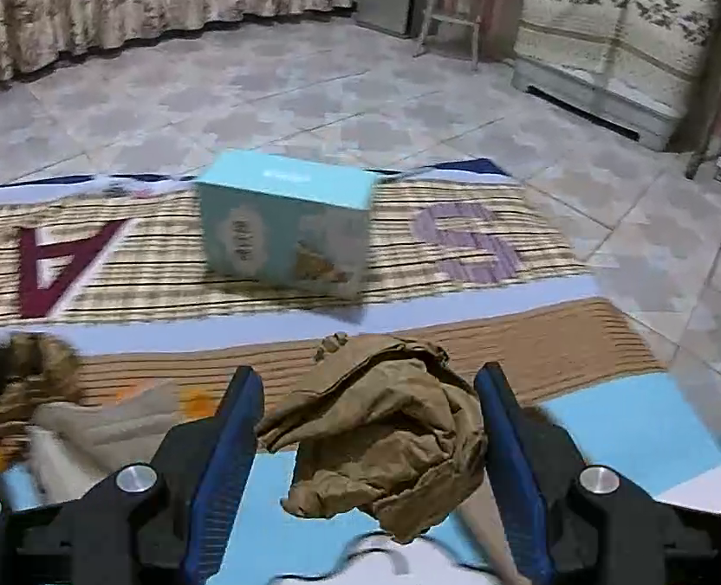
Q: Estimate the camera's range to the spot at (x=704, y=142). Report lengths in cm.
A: 176.1 centimetres.
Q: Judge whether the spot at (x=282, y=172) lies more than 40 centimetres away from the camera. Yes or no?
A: No.
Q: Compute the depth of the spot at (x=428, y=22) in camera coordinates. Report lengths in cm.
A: 240.9 centimetres.
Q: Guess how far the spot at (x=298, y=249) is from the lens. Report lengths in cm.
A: 32.5 centimetres.
